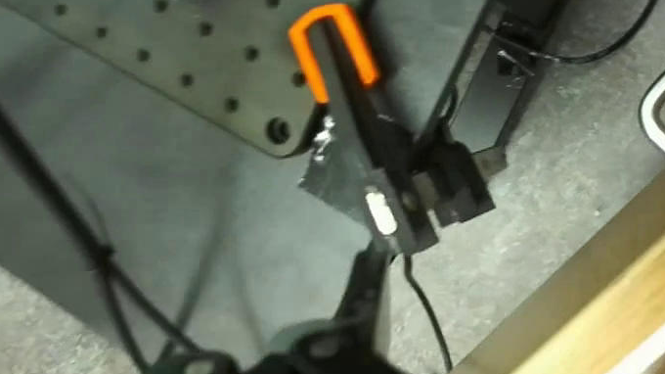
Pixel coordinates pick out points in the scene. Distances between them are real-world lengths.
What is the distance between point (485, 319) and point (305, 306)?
787 mm

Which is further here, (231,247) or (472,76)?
(472,76)

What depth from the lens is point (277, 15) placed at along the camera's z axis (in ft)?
1.044

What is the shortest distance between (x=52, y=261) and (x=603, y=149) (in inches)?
30.91

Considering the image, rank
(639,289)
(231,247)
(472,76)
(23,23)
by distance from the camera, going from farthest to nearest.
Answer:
(472,76), (23,23), (231,247), (639,289)

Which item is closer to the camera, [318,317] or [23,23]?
[318,317]

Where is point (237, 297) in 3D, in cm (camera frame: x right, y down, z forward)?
(-4.5, 5.3, 35.8)

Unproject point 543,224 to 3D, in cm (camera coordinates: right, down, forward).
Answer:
(31.0, 5.6, 102.5)

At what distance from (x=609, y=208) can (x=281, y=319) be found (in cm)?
76.0

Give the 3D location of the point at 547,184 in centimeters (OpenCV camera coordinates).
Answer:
(31.3, -0.4, 101.6)

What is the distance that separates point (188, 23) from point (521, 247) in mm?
801

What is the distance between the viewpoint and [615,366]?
189 mm

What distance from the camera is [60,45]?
38.5 cm

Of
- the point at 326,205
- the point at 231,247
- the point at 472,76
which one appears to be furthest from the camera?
the point at 472,76

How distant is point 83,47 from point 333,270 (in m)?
0.164

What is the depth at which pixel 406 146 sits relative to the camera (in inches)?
12.31

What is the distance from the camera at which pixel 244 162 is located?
34.4 centimetres

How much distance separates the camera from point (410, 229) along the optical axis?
27.1 cm

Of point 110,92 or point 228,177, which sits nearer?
point 228,177

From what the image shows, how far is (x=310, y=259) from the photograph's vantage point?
1.112 feet

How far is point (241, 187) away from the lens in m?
0.347

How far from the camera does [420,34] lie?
0.998ft
